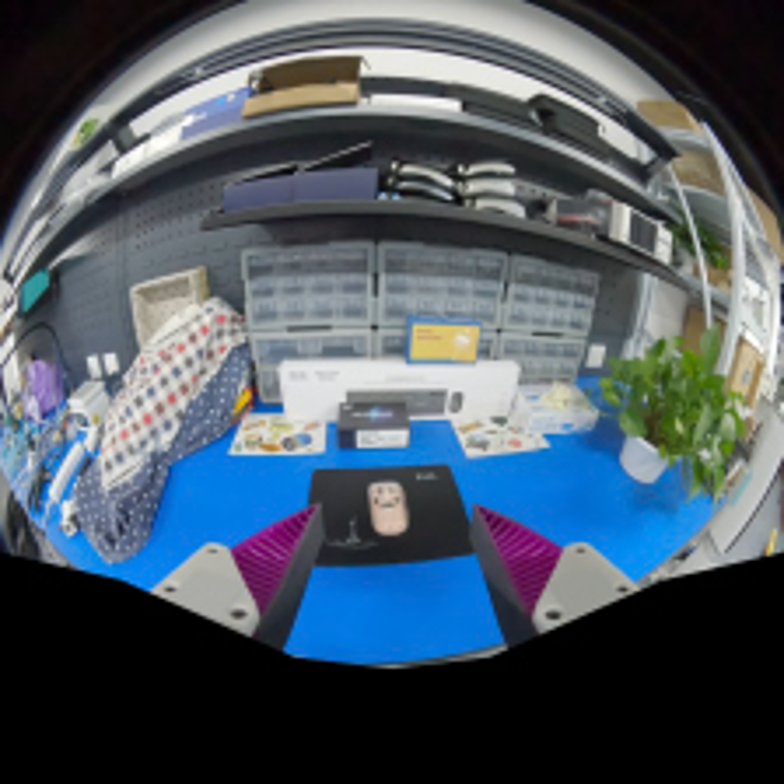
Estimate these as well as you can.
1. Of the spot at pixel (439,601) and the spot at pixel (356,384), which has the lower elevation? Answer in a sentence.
Of the spot at pixel (439,601) and the spot at pixel (356,384), the spot at pixel (439,601) is lower.
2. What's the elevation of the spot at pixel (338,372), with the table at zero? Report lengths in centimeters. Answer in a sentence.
The spot at pixel (338,372) is 12.8 centimeters above the table.
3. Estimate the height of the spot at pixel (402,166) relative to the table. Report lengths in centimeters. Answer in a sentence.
The spot at pixel (402,166) is 55.1 centimeters above the table.
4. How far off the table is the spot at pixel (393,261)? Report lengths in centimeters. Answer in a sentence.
Measured up from the table, the spot at pixel (393,261) is at 34.9 centimeters.
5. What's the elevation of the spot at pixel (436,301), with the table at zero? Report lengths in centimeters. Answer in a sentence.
Measured up from the table, the spot at pixel (436,301) is at 26.4 centimeters.
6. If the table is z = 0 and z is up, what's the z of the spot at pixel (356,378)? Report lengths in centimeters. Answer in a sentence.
The spot at pixel (356,378) is 11.2 centimeters above the table.
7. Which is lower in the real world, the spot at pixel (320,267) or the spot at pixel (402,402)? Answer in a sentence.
Of the spot at pixel (320,267) and the spot at pixel (402,402), the spot at pixel (402,402) is lower.
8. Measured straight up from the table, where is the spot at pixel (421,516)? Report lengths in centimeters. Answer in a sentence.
Relative to the table, the height of the spot at pixel (421,516) is 0.0 centimeters.
